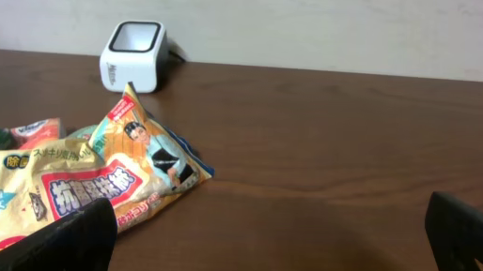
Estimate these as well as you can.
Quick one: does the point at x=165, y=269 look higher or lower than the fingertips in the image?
lower
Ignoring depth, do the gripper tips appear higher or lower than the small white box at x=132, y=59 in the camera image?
lower
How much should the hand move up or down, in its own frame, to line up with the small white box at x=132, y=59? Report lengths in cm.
down by 4.7 centimeters
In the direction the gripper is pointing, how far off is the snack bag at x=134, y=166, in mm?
approx. 162 millimeters
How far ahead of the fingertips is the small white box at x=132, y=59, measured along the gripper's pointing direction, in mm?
approx. 382 millimeters
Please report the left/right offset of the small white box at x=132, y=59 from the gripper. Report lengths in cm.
left by 20.4 centimeters
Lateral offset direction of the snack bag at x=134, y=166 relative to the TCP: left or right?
left
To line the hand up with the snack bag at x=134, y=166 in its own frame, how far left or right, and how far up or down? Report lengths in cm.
left by 12.1 centimeters, then down by 9.0 centimeters
